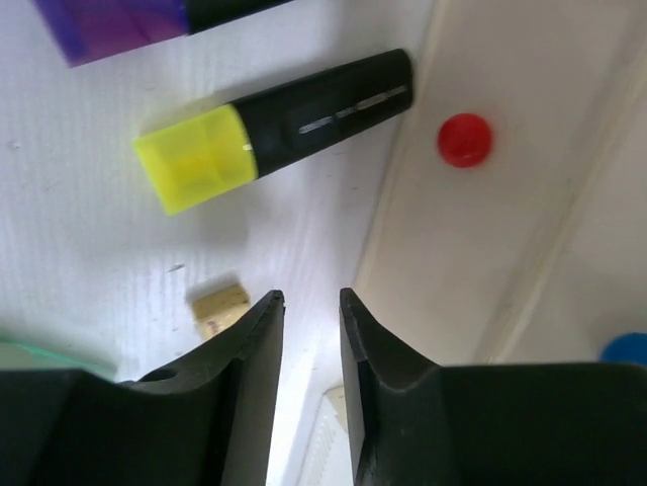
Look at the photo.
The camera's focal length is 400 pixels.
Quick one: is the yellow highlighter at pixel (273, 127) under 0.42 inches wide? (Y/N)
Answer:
N
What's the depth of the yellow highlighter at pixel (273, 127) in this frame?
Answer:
13.0 centimeters
